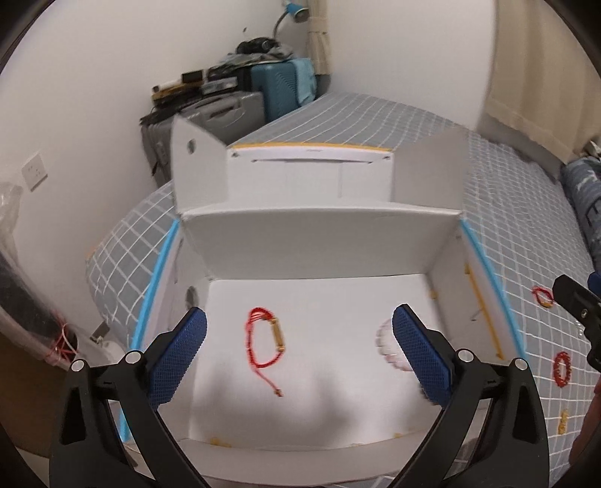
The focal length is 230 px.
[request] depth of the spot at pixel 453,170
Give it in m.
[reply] Approx. 0.246m.
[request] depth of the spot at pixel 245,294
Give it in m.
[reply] Approx. 0.298m.
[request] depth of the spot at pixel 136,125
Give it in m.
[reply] Approx. 0.598m.
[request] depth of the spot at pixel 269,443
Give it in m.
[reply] Approx. 0.174m.
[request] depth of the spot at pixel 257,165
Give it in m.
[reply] Approx. 0.430m.
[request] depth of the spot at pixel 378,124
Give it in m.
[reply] Approx. 0.802m.
